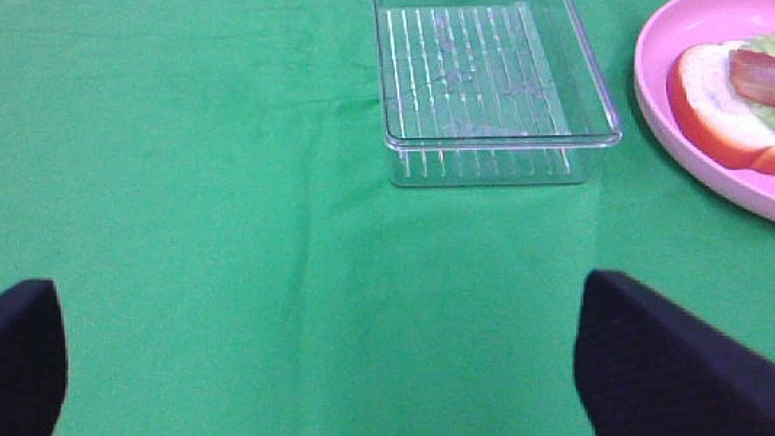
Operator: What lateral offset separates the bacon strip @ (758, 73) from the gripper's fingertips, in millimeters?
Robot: Maybe 282 millimeters right.
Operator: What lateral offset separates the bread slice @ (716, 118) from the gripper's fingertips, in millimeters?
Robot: Maybe 249 millimeters right.
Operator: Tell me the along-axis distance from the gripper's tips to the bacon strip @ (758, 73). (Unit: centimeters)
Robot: About 34 centimeters.
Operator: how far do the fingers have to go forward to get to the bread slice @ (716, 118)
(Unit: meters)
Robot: Approx. 0.31 meters.
